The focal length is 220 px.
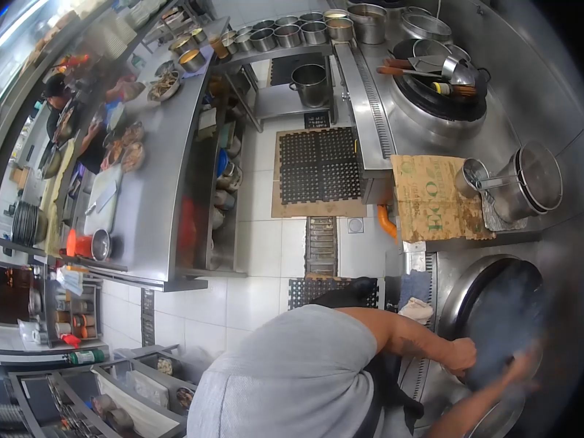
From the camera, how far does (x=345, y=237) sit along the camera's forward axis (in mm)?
1459

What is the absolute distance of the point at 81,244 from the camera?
77.8 cm

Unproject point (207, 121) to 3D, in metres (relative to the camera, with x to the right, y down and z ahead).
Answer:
(-0.545, -0.649, 1.299)

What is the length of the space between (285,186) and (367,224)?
64.2cm

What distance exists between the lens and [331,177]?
5.219ft

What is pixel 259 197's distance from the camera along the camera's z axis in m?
1.64

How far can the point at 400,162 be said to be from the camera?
70.8cm

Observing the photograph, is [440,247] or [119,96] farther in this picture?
[119,96]

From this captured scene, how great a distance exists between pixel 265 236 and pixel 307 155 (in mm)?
694

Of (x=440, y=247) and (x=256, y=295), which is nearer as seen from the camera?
(x=440, y=247)

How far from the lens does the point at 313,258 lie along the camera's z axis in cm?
149.6

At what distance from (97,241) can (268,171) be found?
4.269 feet

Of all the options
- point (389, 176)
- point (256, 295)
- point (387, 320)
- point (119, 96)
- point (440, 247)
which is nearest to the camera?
point (387, 320)

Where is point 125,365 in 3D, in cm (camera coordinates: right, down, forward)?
(-119.4, 106.9, 101.4)

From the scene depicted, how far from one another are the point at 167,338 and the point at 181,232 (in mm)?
1224

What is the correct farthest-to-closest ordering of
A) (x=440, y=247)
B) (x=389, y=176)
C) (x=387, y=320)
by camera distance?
(x=389, y=176) > (x=440, y=247) > (x=387, y=320)

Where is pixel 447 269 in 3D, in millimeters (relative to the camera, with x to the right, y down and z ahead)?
(572, 176, 658)

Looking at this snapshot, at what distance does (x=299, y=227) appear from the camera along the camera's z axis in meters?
1.56

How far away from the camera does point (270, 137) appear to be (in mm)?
1778

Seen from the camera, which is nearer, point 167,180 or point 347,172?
point 167,180

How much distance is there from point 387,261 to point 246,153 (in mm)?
1294

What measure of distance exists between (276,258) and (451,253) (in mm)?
1112

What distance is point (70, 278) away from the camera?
1394mm
